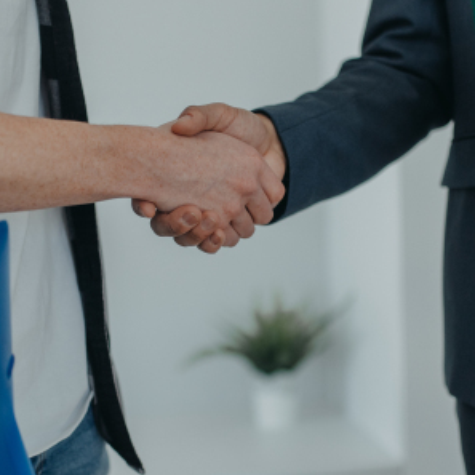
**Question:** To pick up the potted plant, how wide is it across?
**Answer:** 24 cm

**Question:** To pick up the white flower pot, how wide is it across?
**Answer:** 11 cm

